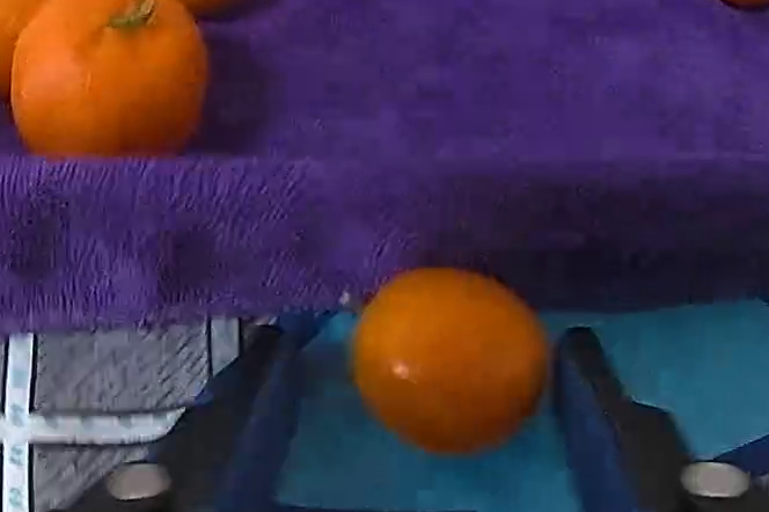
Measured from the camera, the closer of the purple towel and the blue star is the blue star.
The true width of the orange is 1.2 inches.
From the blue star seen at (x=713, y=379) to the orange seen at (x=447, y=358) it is 2.5 inches.
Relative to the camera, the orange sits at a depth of 4.0 inches.
